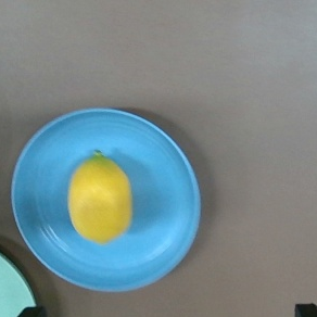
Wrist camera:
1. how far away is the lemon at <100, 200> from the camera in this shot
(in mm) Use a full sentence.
From the viewpoint of this photo, the lemon at <100, 200> is 393mm away.
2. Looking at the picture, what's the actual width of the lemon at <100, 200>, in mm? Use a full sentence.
The real-world width of the lemon at <100, 200> is close to 75mm.
